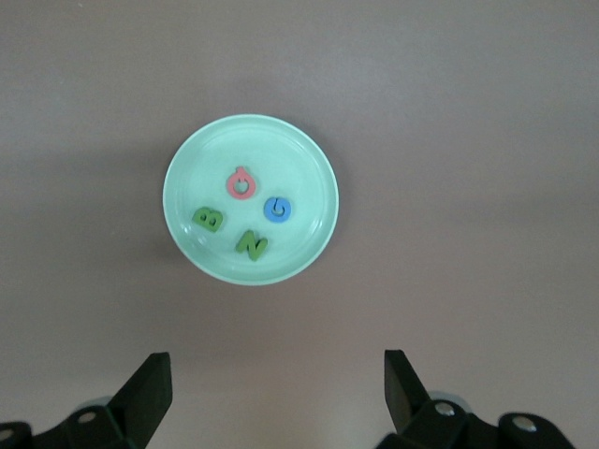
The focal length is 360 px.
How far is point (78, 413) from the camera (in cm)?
10.3
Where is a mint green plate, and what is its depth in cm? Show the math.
Position in the image: (287, 166)
Opposite edges: (163, 199), (338, 199)
Apparent size = 338 - 163 = 175 px
Physical size ≈ 20.0 cm
Distance from the camera = focal length * physical size / apparent size = 360 * 20.0 / 175 = 41.1 cm
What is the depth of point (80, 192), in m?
0.422
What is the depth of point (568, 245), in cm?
47.7
